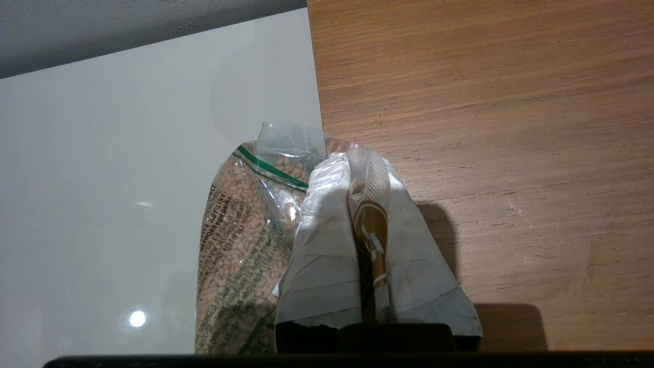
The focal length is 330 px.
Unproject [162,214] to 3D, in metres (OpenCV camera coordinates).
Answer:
(-0.135, 0.024, 0.266)

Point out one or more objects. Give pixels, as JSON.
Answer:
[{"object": "brown wooden desk", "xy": [486, 127]}]

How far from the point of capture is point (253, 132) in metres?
0.266

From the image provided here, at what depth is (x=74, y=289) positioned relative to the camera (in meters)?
0.266

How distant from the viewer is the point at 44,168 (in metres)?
0.287

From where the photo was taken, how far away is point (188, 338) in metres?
0.250

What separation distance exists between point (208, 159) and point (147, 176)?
54mm

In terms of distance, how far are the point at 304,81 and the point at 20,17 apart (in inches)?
11.85

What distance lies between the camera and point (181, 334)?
25.0 cm

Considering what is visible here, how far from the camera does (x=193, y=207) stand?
0.865 feet

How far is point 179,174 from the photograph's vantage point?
0.885 ft

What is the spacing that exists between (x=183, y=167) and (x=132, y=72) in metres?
0.103

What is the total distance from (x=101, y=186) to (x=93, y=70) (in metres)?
0.108

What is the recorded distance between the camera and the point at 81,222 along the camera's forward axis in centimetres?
27.4

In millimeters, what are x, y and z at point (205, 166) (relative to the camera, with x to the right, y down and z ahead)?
(-100, -15, 267)
